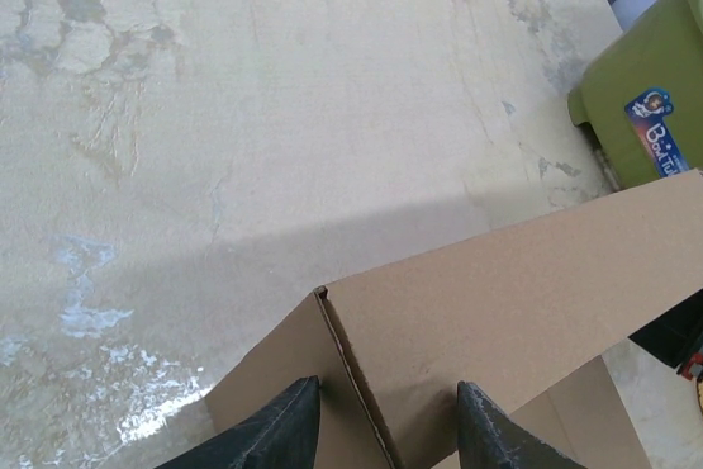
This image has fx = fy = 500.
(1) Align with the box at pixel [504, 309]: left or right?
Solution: My answer: right.
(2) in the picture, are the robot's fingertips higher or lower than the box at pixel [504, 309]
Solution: The robot's fingertips are lower in the picture.
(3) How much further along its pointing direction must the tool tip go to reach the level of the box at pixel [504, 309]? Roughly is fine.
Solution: The box at pixel [504, 309]: 3 cm.
